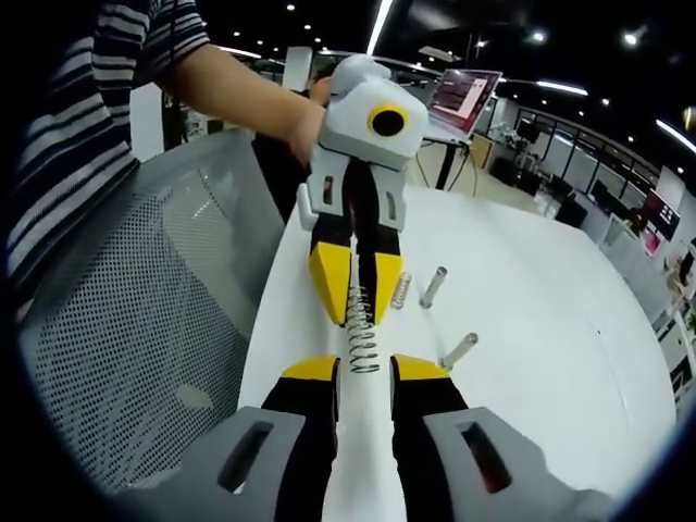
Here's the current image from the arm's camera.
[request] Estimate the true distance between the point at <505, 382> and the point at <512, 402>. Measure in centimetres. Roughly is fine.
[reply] 3
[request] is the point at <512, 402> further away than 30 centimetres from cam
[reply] No.
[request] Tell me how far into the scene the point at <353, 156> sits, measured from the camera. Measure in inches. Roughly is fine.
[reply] 7
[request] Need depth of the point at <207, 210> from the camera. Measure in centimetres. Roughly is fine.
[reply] 21
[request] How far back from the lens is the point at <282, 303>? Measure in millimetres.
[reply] 242
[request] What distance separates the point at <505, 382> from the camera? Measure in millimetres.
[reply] 191
